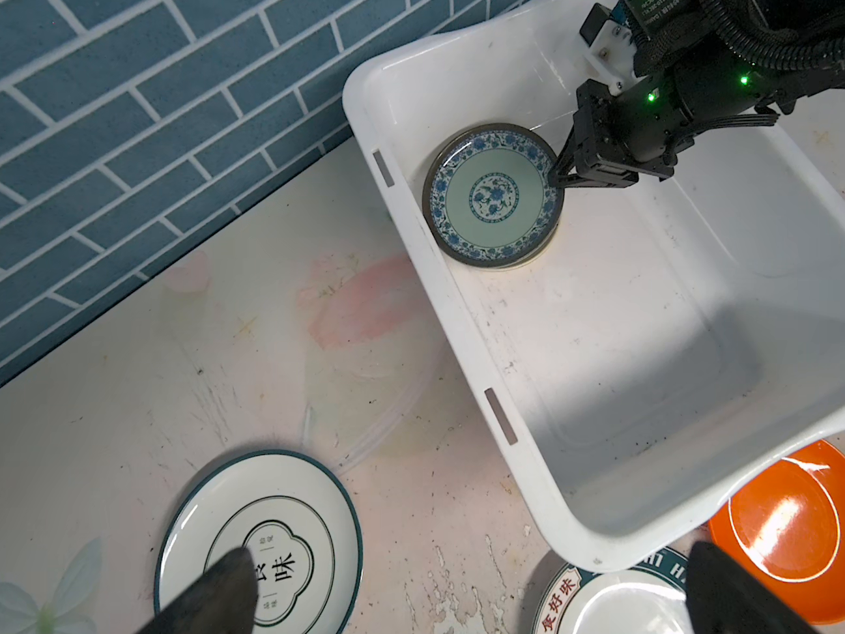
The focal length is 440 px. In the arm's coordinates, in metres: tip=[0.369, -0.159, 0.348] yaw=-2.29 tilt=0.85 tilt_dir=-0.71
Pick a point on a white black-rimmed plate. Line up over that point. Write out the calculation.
White black-rimmed plate: at (270, 504)
Going straight down, the gripper lands at: (469, 517)
Error right in the image ~ -0.186 m
Error up in the image ~ 0.013 m
Image right, in the arm's axes = (cos(yaw), sin(yaw)) = (cos(-2.29), sin(-2.29)) = (-0.659, -0.752)
Image up, in the arm's axes = (-sin(yaw), cos(yaw)) = (0.752, -0.659)
Move = error right * image right + error up * image up = -0.186 * (-0.659, -0.752) + 0.013 * (0.752, -0.659) = (0.132, 0.131) m
New position = tip + move = (0.369, -0.159) + (0.132, 0.131) = (0.501, -0.028) m
Distance to move = sqrt(0.132**2 + 0.131**2) = 0.186 m
Lined up before the move (within 0.02 m)? 0.186 >= 0.02, so no
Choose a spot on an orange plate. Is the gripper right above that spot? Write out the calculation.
Orange plate: at (800, 525)
Going straight down, the gripper lands at: (469, 517)
Error right in the image ~ 0.301 m
Error up in the image ~ -0.009 m
Image right, in the arm's axes = (cos(yaw), sin(yaw)) = (cos(-2.29), sin(-2.29)) = (-0.659, -0.752)
Image up, in the arm's axes = (-sin(yaw), cos(yaw)) = (0.752, -0.659)
Move = error right * image right + error up * image up = 0.301 * (-0.659, -0.752) + (-0.009) * (0.752, -0.659) = (-0.205, -0.220) m
New position = tip + move = (0.369, -0.159) + (-0.205, -0.220) = (0.164, -0.379) m
Distance to move = sqrt((-0.205)**2 + (-0.220)**2) = 0.301 m
Lined up (within 0.02 m)? 0.301 >= 0.02, so no
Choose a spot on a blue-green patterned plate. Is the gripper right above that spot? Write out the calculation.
Blue-green patterned plate: at (492, 199)
Going straight down, the gripper lands at: (469, 517)
Error right in the image ~ 0.027 m
Error up in the image ~ 0.292 m
Image right, in the arm's axes = (cos(yaw), sin(yaw)) = (cos(-2.29), sin(-2.29)) = (-0.659, -0.752)
Image up, in the arm's axes = (-sin(yaw), cos(yaw)) = (0.752, -0.659)
Move = error right * image right + error up * image up = 0.027 * (-0.659, -0.752) + 0.292 * (0.752, -0.659) = (0.202, -0.213) m
New position = tip + move = (0.369, -0.159) + (0.202, -0.213) = (0.571, -0.372) m
Distance to move = sqrt(0.202**2 + (-0.213)**2) = 0.294 m
Lined up (within 0.02 m)? 0.294 >= 0.02, so no
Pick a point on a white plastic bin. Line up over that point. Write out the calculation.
White plastic bin: at (713, 324)
Going straight down, the gripper lands at: (469, 517)
Error right in the image ~ 0.256 m
Error up in the image ~ 0.169 m
Image right, in the arm's axes = (cos(yaw), sin(yaw)) = (cos(-2.29), sin(-2.29)) = (-0.659, -0.752)
Image up, in the arm's axes = (-sin(yaw), cos(yaw)) = (0.752, -0.659)
Move = error right * image right + error up * image up = 0.256 * (-0.659, -0.752) + 0.169 * (0.752, -0.659) = (-0.042, -0.304) m
New position = tip + move = (0.369, -0.159) + (-0.042, -0.304) = (0.327, -0.463) m
Distance to move = sqrt((-0.042)**2 + (-0.304)**2) = 0.307 m
Lined up before the move (within 0.02 m)? 0.307 >= 0.02, so no
